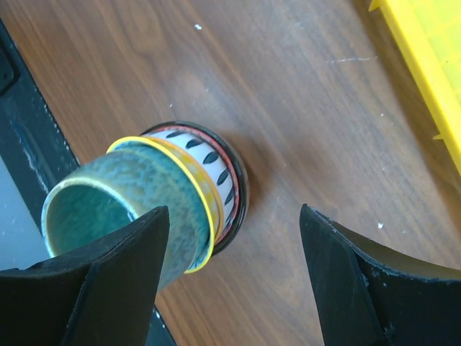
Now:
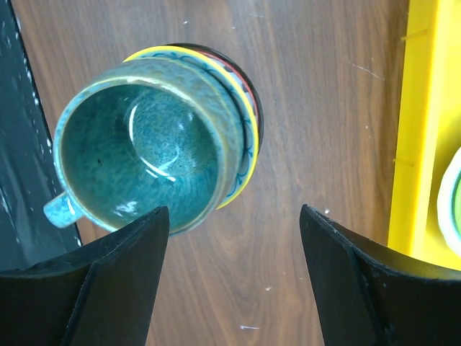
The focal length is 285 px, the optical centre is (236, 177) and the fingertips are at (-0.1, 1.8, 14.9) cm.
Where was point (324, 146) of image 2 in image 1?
[341, 155]
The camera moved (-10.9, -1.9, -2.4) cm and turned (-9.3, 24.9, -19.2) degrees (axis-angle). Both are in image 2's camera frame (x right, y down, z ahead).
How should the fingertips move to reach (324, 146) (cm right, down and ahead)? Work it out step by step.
In image 1: (341, 155)
Lens distortion: small
With the camera's turn undone = (341, 155) rotated by (9.3, -24.9, 19.2) degrees = (224, 125)
Shift in x = 224 − 324 = -100 px
Pixels from centre = 224 − 236 = -12 px
Depth = (focal length × move right − pixels from centre × move ahead) / shift = (285 × (-10.9) − (-12) × (-2.4)) / (-100) = (-3106.5 − 28.8) / (-100) = -3135.3 / (-100) = 31.4 cm
Right of the camera = (x − centre x) × depth / focal length = (324 − 236) × 31.4 / 285 = 9.7 cm
Down from the camera = (y − centre y) × depth / focal length = (146 − 177) × 31.4 / 285 = -3.4 cm
From the fingertips = (right, down, depth) − fingertips = (9.7, -3.4, 31.4) − (-0.1, 1.8, 14.9) = (9.8, -5.2, 16.5) cm
Between the fingers? no
